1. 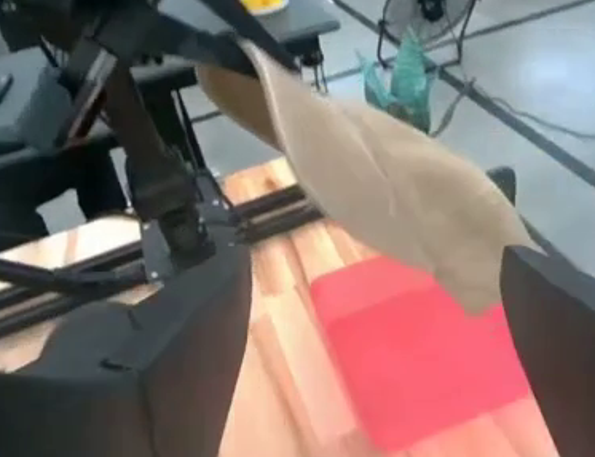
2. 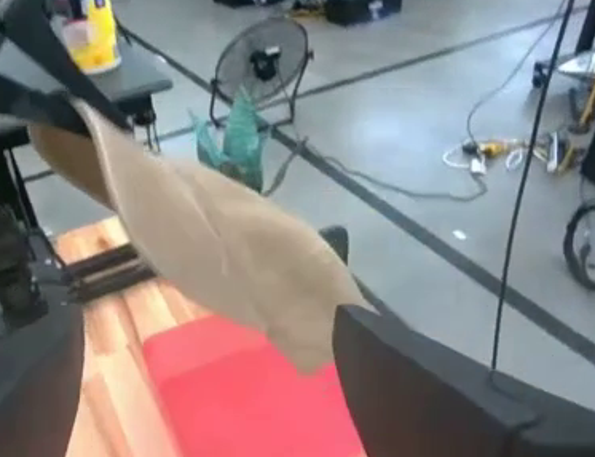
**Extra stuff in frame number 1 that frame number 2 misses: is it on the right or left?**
left

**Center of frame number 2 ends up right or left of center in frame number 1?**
right

